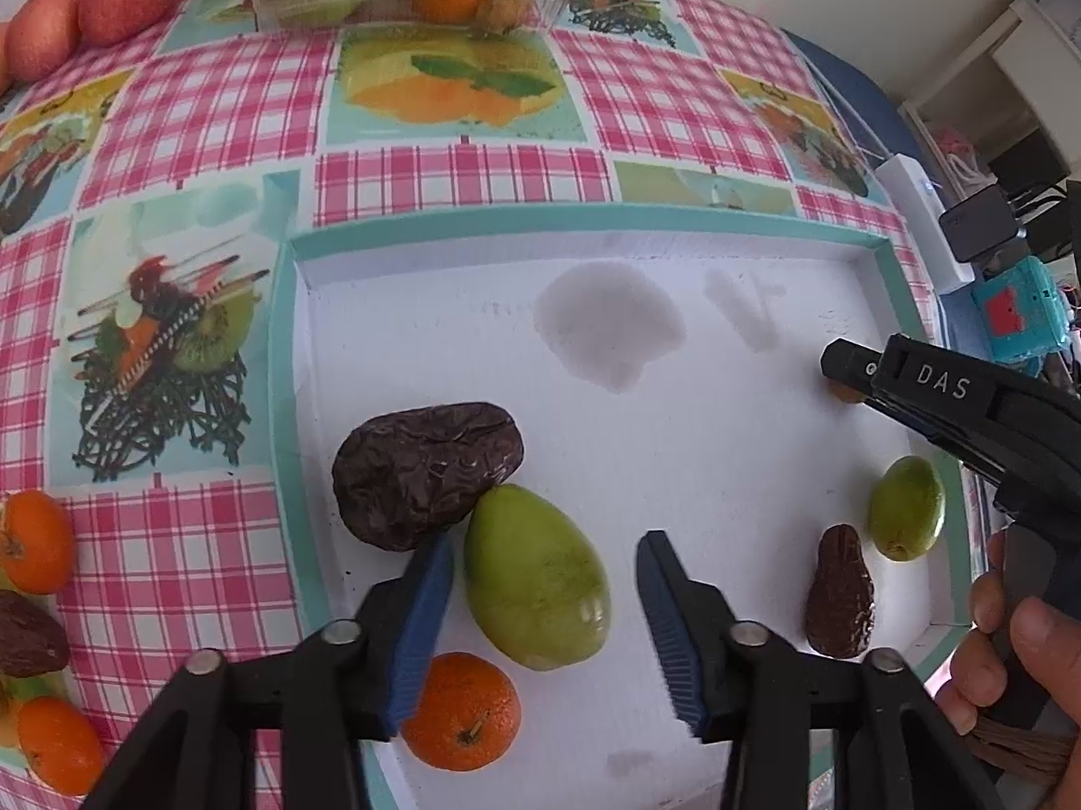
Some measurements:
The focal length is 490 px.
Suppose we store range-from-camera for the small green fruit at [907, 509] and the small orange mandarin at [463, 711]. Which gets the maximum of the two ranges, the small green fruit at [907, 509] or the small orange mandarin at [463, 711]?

the small green fruit

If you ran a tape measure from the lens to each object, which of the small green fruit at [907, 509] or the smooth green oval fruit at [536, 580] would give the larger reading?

the small green fruit

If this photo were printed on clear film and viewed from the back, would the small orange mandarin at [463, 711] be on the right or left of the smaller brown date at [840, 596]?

right

